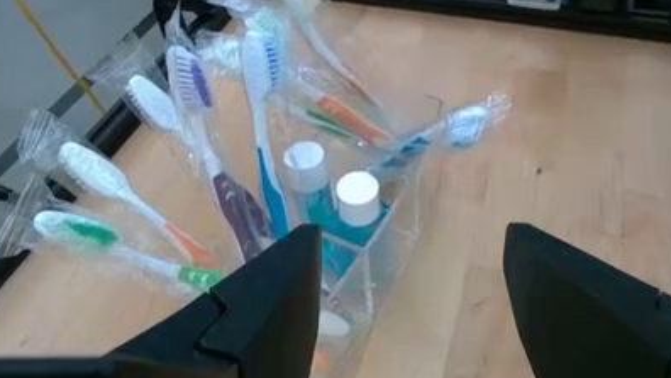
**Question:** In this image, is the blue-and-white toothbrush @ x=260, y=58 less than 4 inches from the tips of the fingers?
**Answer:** no

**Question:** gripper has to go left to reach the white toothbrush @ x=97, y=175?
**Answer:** yes

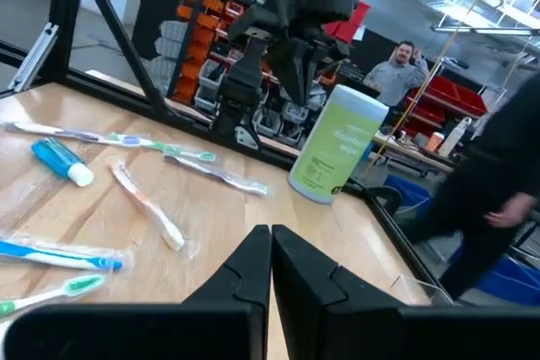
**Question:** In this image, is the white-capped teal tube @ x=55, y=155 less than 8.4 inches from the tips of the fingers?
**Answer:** no

